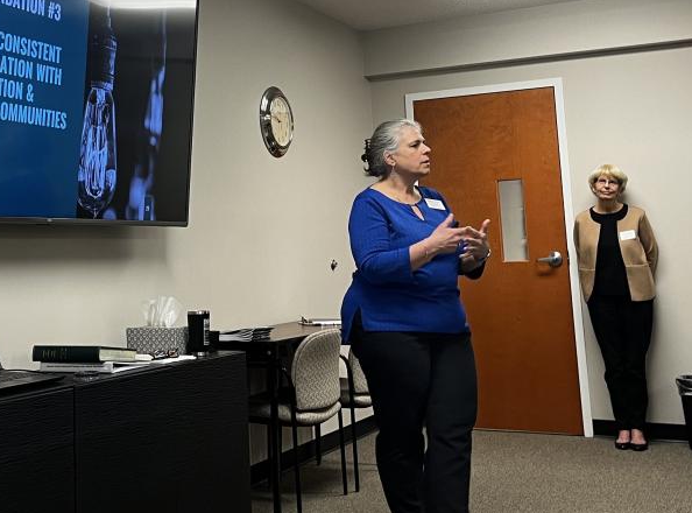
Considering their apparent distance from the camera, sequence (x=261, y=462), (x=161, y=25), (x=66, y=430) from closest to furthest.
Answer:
(x=66, y=430) < (x=161, y=25) < (x=261, y=462)

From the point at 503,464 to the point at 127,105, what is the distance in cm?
275

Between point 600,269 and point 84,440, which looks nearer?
point 84,440

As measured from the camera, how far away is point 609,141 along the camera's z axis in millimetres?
5244

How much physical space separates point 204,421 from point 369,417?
8.37 ft

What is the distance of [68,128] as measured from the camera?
9.63 ft

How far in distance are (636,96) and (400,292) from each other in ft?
10.1

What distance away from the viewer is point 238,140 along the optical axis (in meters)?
4.29

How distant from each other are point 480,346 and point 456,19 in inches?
86.9

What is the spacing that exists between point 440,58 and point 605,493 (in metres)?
2.99

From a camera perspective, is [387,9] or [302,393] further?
[387,9]

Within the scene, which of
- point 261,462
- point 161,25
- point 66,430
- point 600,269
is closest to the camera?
point 66,430

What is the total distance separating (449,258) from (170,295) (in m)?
1.49

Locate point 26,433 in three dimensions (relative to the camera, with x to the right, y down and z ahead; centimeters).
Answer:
(-90, 49, 231)

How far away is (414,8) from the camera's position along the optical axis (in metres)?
5.21

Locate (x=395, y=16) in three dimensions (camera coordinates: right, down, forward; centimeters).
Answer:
(33, -160, 540)

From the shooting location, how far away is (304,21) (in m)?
5.04

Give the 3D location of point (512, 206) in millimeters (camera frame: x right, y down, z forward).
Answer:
(1103, -332, 5481)

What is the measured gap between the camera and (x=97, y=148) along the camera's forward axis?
309cm

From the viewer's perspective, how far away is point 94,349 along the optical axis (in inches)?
108

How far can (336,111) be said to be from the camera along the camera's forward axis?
5384 mm

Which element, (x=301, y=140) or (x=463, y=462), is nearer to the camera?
(x=463, y=462)

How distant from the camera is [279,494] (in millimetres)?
3490
